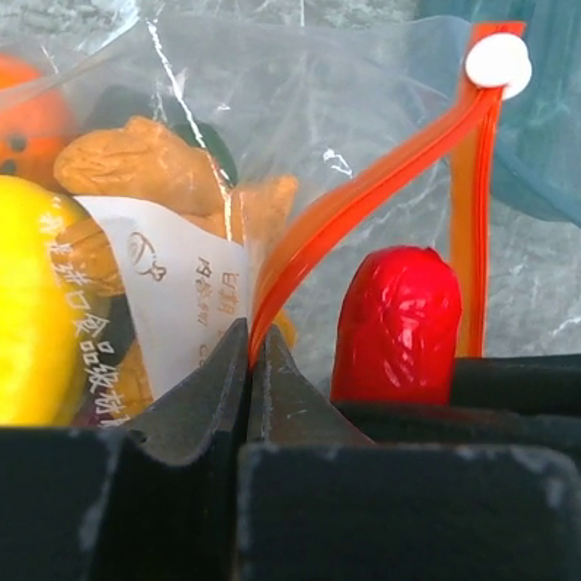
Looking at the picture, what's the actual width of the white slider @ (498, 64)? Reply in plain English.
From the image, the width of the white slider @ (498, 64) is estimated at 17 millimeters.

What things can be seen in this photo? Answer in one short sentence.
A clear zip bag with an orange strip and a white slider, yellow, orange and brown items in it, a shiny red object, a black gripper and a grey marbled surface.

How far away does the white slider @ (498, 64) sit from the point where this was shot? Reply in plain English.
The range from the camera to the white slider @ (498, 64) is 145 millimeters.

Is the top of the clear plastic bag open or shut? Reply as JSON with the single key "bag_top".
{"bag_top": "open"}

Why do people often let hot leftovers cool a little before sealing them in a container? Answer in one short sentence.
Letting the steam escape first keeps moisture from collecting inside and making the food soggy.

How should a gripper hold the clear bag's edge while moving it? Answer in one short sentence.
Pinch the edge firmly and move slowly, keeping the opening up so nothing falls out.

